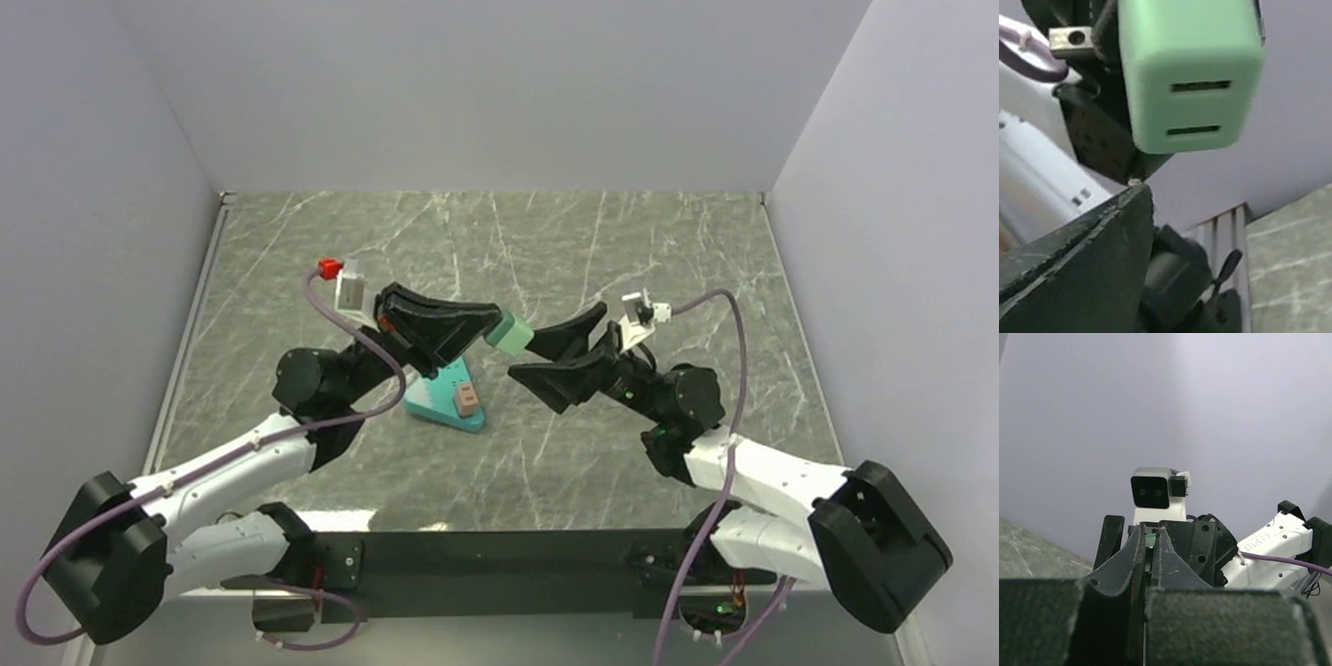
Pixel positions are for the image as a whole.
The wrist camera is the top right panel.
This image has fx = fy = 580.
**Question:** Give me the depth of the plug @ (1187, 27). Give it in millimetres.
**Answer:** 118 millimetres.

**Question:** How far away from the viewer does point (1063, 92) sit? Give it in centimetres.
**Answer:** Roughly 36.4 centimetres from the viewpoint.

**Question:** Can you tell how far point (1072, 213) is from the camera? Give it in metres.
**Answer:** Depth: 0.505 metres.

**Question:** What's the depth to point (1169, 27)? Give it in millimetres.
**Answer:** Approximately 119 millimetres.

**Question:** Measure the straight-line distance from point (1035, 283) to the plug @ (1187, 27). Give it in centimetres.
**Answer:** They're about 5.6 centimetres apart.

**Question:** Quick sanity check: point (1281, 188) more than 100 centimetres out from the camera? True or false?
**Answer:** False

